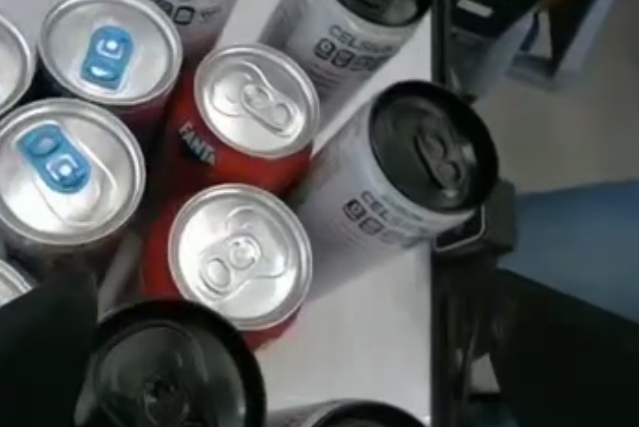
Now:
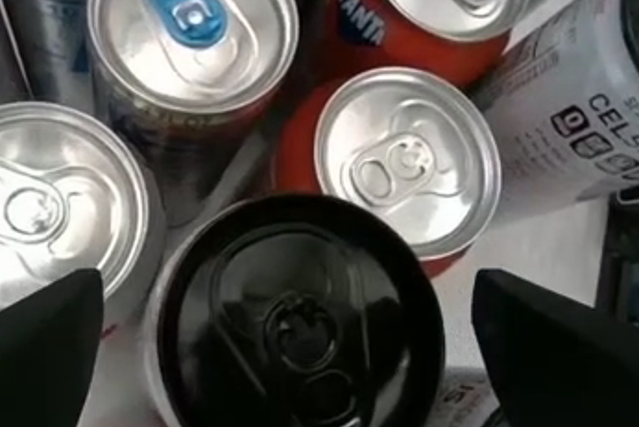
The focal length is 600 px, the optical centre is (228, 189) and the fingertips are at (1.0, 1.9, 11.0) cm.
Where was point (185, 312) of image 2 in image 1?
[81, 398]
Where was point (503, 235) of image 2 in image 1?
[344, 293]
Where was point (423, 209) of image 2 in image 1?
[258, 289]
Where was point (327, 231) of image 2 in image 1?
[177, 323]
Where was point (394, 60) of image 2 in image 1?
[225, 176]
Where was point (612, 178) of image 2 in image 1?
[391, 246]
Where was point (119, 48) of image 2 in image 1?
[7, 201]
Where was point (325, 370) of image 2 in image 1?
[183, 424]
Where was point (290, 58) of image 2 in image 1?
[141, 191]
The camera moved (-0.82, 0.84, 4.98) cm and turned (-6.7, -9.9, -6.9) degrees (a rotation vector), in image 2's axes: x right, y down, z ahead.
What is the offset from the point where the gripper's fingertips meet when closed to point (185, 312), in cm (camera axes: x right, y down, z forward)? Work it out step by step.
Match in image 1: (81, 398)
Lens distortion: small, but the point shifts too little to triangulate reliably
Depth by eye ~ 11.1 cm
Right of the camera = (x - centre x) * depth / focal length = (185 - 228) * 11.1 / 600 = -0.8 cm
Down from the camera = (y - centre y) * depth / focal length = (312 - 189) * 11.1 / 600 = 2.3 cm
From the fingertips = (right, down, depth) - fingertips = (-0.8, 2.3, 11.1) - (1.0, 1.9, 11.0) = (-1.8, 0.4, 0.1) cm
Between the fingers? yes
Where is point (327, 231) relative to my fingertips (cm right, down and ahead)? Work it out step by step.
Match in image 1: (177, 323)
Lens distortion: small
Corrected for the turn = (177, 323) rotated by (6.7, 9.9, 6.9) degrees = (270, 250)
Parallax in x = 270 - 327 = -57 px
Pixels from centre = 270 - 228 = 42 px
Depth = (focal length * move right - pixels from centre * move ahead) / parallax = (600 * (-0.82) - 42 * 4.98) / (-57) = (-492 - 209.16) / (-57) = -701.16 / (-57) = 12.3 cm
Right of the camera = (x - centre x) * depth / focal length = (327 - 228) * 12.3 / 600 = 2.0 cm
Down from the camera = (y - centre y) * depth / focal length = (231 - 189) * 12.3 / 600 = 0.9 cm
From the fingertips = (right, down, depth) - fingertips = (2.0, 0.9, 12.3) - (1.0, 1.9, 11.0) = (1.0, -1.0, 1.3) cm
Between the fingers? no
